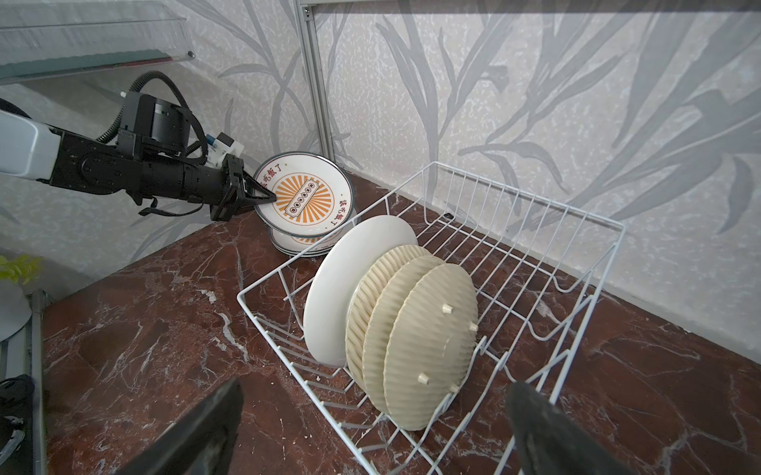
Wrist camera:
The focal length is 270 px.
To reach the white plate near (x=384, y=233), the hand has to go right.
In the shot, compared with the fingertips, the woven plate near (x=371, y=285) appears higher.
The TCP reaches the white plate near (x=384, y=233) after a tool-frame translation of 13 mm right, 50 mm down and 230 mm forward.
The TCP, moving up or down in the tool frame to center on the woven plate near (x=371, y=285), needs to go 81 mm down.
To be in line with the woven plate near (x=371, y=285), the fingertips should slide 3 mm left.
